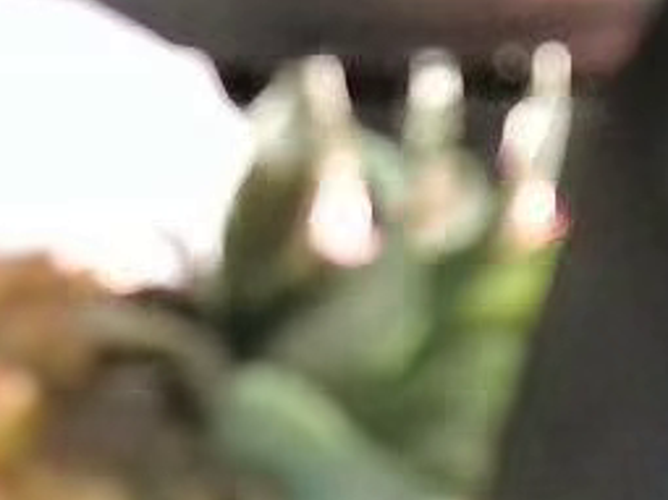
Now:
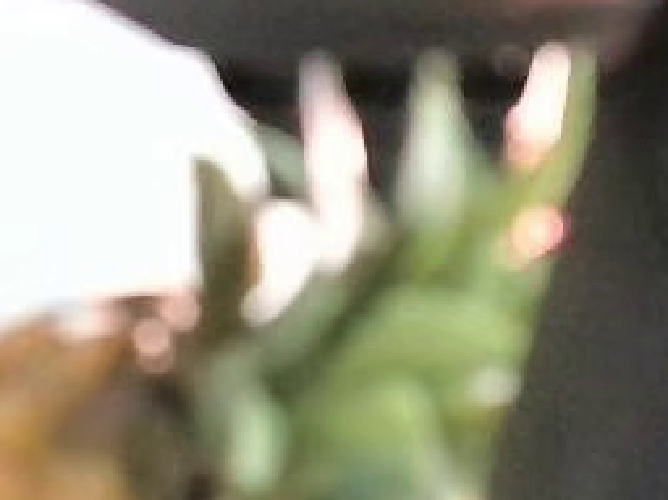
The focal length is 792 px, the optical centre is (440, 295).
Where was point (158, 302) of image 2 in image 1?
moved
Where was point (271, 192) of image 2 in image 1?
moved
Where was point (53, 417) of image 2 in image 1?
moved
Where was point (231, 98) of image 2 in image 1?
on the gripper
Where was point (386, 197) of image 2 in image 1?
moved
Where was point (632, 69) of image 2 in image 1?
on the gripper
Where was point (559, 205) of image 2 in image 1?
on the gripper
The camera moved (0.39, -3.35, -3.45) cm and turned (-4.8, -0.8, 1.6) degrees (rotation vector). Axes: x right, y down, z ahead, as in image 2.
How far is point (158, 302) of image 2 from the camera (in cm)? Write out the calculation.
In image 1: it moved, so can't triangulate
Depth by eye ≈ 12.4 cm
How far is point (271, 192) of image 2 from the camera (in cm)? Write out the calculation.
In image 1: it moved, so can't triangulate
Depth by eye ≈ 11.7 cm
